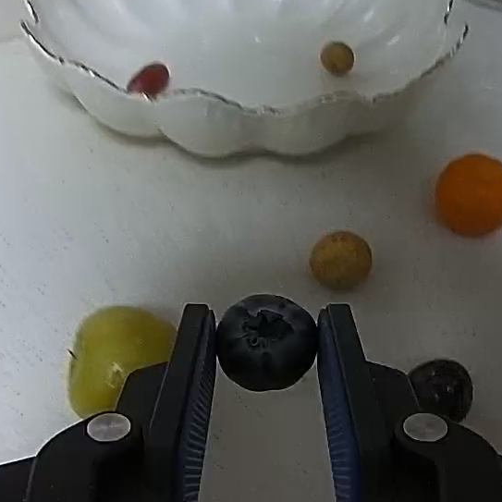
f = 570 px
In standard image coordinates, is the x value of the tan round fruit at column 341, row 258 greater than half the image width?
Yes.
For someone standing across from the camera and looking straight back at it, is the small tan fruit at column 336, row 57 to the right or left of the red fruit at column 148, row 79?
Left.
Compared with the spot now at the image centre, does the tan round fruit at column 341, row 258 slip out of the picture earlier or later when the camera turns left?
Earlier.
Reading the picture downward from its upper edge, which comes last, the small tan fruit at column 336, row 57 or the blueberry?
The blueberry.
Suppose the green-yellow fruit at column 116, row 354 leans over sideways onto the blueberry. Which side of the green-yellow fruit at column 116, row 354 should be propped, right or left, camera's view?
Right.
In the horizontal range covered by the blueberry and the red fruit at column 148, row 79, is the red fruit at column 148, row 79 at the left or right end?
Left.
